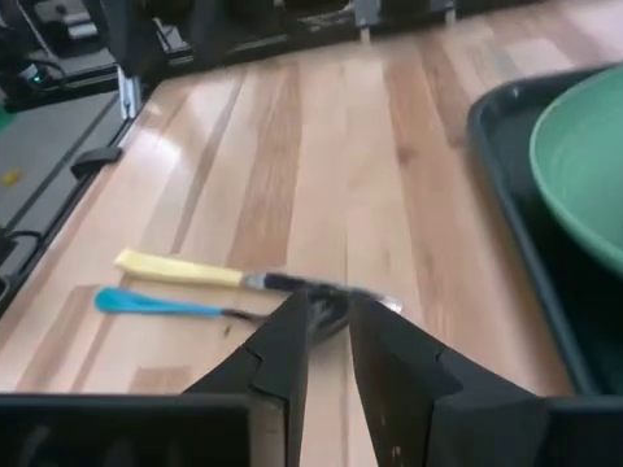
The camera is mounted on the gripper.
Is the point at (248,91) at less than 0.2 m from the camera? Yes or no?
no
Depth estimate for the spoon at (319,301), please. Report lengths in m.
0.243
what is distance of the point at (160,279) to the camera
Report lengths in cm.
31.1
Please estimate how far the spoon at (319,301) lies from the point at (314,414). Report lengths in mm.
60
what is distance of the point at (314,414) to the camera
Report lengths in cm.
21.8
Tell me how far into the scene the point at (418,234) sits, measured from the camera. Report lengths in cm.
29.6
